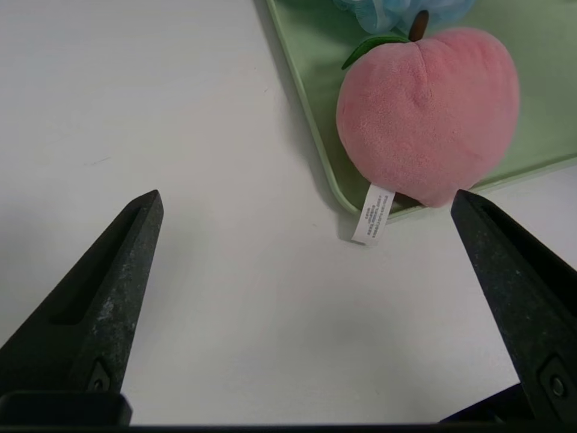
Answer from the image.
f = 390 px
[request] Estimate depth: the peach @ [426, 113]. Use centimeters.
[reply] 22.1 centimeters
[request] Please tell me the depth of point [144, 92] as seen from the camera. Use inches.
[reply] 10.6 inches
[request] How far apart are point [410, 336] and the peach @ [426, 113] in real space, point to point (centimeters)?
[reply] 15.4 centimeters
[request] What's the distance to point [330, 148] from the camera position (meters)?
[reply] 0.289 meters
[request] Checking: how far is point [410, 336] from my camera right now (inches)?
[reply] 11.0 inches
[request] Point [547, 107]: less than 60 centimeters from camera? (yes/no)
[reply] Yes
